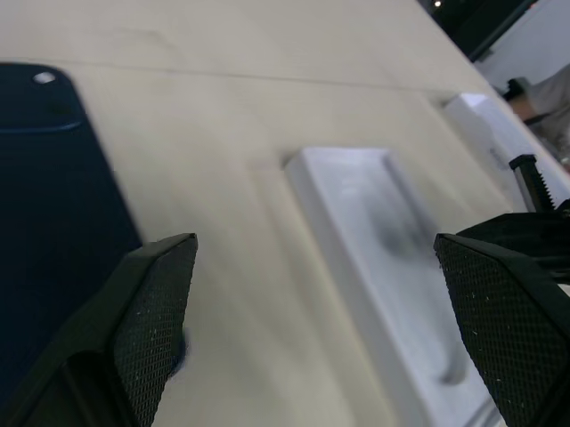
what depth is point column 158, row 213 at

0.166 m.

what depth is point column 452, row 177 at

0.341 m.

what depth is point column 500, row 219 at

0.189 m.

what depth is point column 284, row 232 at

0.199 m.

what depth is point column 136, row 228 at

0.154 m.

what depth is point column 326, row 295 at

0.189 m.

